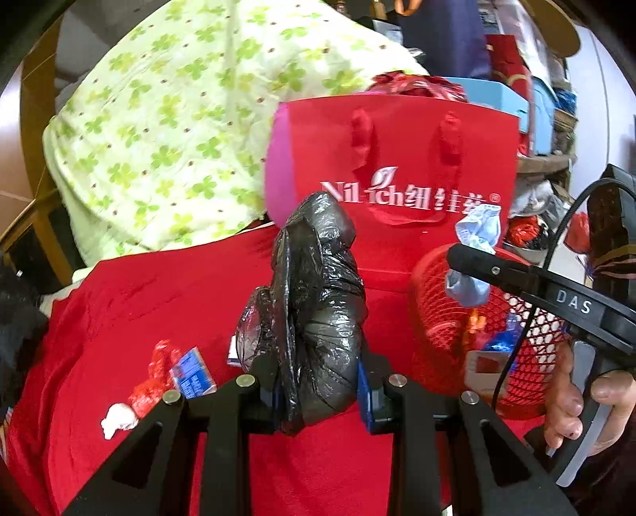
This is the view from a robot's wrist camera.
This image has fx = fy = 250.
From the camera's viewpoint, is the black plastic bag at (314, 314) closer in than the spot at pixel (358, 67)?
yes
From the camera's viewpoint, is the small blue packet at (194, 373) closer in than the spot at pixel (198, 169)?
yes
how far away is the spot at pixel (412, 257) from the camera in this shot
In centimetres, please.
approx. 38.4 cm
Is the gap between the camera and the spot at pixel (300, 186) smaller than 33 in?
yes
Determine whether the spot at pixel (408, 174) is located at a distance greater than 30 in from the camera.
no
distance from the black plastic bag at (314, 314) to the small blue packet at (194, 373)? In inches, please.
approx. 10.9 in
